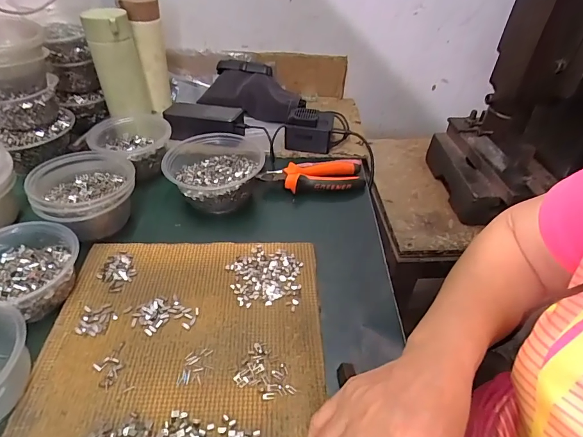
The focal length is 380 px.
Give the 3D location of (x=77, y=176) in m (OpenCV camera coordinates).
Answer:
(-0.280, -0.055, 0.495)

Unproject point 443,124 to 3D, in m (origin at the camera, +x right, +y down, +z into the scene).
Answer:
(0.331, -0.204, 0.822)

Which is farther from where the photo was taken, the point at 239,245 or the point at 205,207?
the point at 205,207

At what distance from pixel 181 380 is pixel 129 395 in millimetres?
45

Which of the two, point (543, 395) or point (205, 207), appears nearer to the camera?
point (543, 395)

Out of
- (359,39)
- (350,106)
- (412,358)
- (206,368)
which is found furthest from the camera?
(350,106)

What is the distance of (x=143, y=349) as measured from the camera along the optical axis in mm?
362

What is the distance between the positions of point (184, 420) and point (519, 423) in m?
0.267

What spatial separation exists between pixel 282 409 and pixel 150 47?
56.1cm

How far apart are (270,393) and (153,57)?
0.542 meters

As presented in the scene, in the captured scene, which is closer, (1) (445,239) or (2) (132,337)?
(2) (132,337)

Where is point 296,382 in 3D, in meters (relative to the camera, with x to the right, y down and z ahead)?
(0.005, 0.146, 0.338)

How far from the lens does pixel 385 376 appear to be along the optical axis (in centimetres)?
27.3

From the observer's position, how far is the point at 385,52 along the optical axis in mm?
746

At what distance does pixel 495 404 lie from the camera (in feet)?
1.208

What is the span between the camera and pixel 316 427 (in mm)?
277

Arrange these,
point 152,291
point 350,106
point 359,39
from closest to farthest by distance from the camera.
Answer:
point 152,291 < point 359,39 < point 350,106

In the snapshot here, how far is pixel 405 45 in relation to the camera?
74.4cm

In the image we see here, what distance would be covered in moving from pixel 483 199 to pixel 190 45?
61.6 cm

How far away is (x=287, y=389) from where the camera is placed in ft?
1.090

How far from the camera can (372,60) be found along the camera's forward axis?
0.755m

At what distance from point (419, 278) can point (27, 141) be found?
57.4 cm

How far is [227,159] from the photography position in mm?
566
